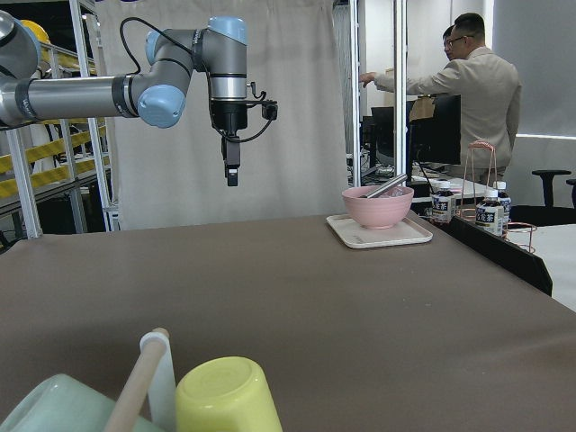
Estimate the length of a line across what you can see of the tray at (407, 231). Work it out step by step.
Actual span ≈ 25.6 cm
Opposite edges: (334, 230), (432, 236)
Apparent span = √((432 - 334)² + (236 - 230)²) = 98 px
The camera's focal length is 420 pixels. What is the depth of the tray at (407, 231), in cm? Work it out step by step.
Depth = focal length × actual span / apparent span = 420 × 25.6 / 98 = 109.7 cm
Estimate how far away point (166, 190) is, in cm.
189.0
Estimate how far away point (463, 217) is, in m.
1.092
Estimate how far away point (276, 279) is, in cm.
84.6
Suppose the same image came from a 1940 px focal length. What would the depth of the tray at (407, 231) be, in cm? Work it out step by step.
Depth = focal length × actual span / apparent span = 1940 × 25.6 / 98 = 506.8 cm
